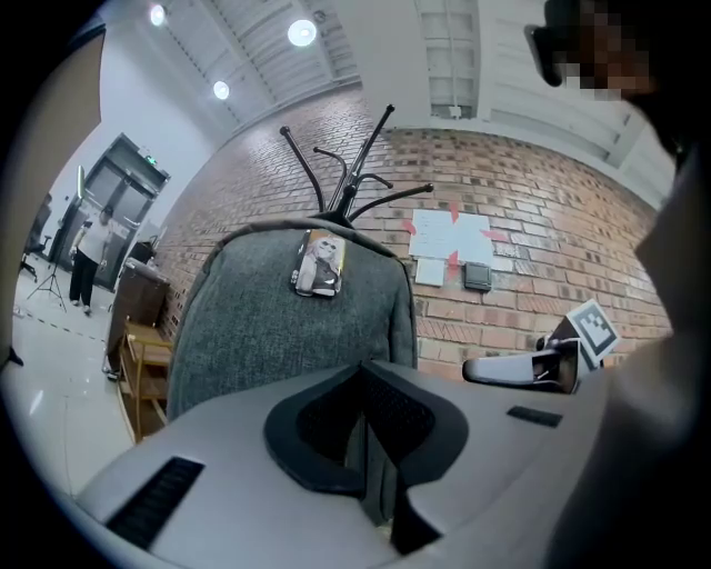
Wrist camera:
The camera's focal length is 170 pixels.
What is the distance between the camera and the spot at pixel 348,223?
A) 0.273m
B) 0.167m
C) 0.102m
A
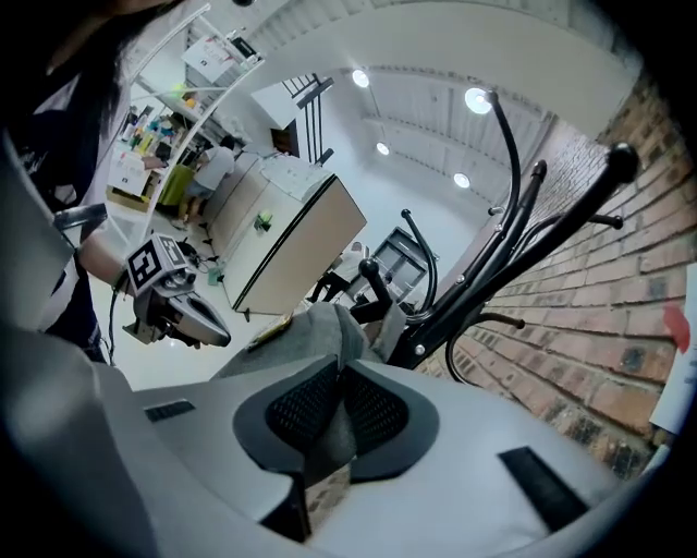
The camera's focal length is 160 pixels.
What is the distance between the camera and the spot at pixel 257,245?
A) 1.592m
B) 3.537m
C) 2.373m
A
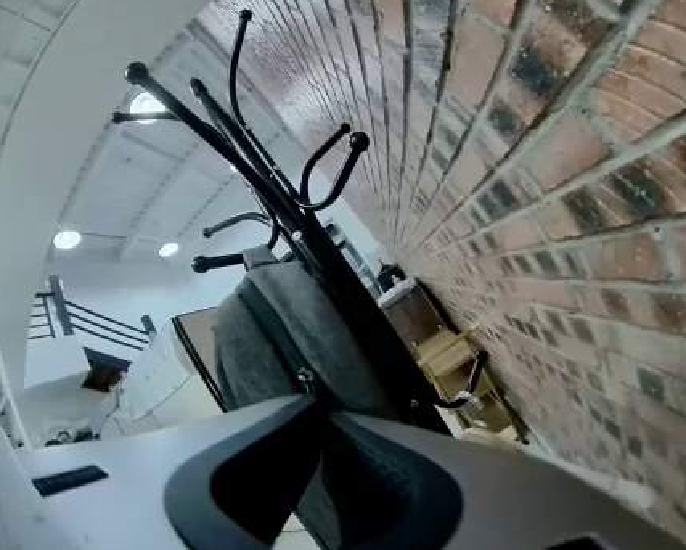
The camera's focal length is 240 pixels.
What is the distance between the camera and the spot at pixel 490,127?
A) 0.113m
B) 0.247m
B
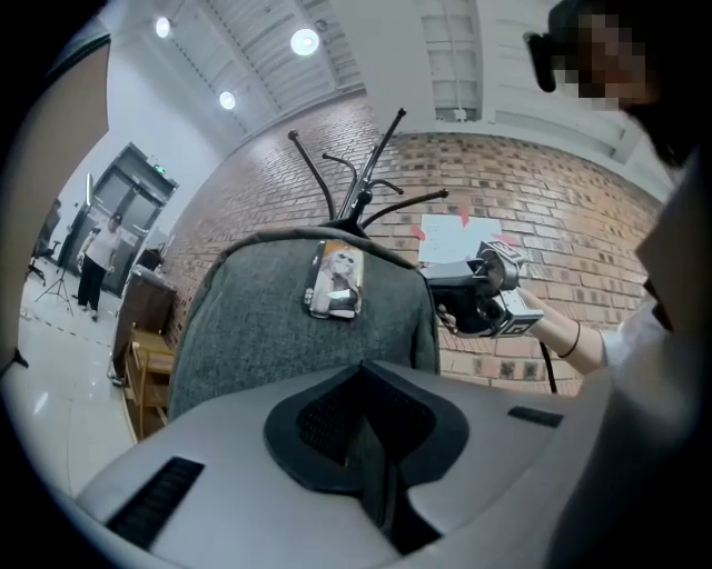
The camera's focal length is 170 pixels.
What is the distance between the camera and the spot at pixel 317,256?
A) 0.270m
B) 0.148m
B
